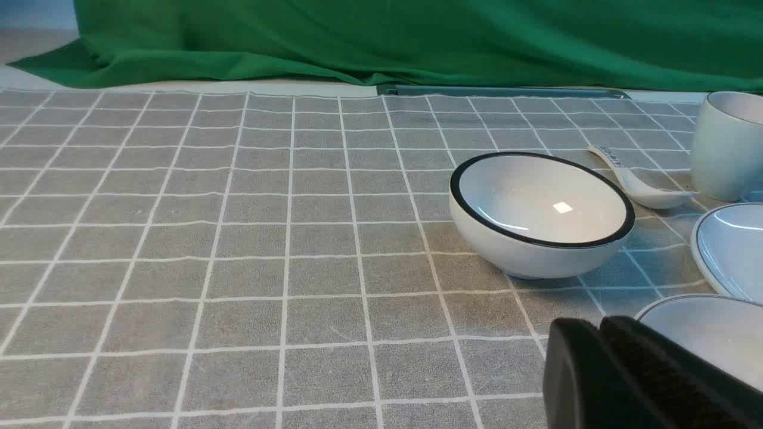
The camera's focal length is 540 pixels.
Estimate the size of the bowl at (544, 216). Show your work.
True span ≈ 11.0 cm
Edge pixels: (451, 215), (634, 215)
Span in pixels = 634 - 451 = 183 px
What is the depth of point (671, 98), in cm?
63.9
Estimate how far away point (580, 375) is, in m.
0.094
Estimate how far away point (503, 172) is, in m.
0.375
